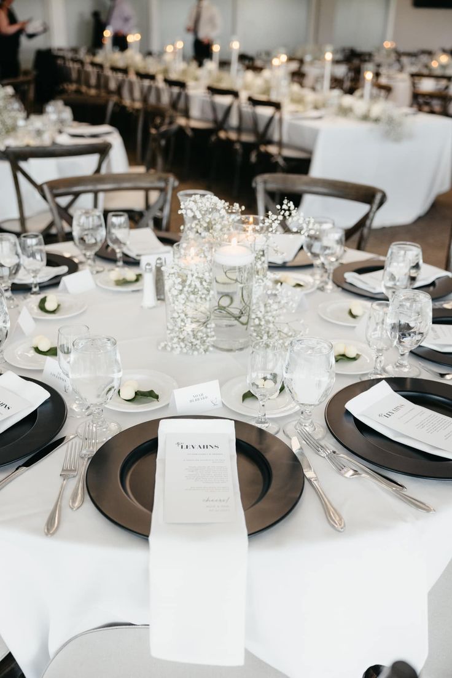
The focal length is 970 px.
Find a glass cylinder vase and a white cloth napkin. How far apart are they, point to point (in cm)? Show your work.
Glass cylinder vase: pixel (233, 294), depth ≈ 184.7 cm
White cloth napkin: pixel (198, 571), depth ≈ 133.5 cm
Offset across the image ≈ 40.8 cm
Depth offset = 184.7 - 133.5 = 51.2 cm
Distance = √(offset across the image² + depth offset²) = √(40.8² + 51.2²) = 65.5 cm
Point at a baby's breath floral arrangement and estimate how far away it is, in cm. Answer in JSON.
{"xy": [188, 309], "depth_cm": 183.9}
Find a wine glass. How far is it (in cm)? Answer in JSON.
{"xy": [96, 380], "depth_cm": 152.9}
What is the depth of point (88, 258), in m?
2.400
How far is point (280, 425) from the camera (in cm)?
162.6
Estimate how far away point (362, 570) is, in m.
1.377
